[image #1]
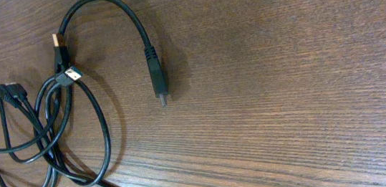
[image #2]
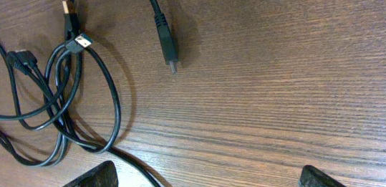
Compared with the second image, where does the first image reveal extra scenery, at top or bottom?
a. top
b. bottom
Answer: a. top
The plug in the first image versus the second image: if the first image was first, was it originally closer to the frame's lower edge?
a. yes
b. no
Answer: a. yes
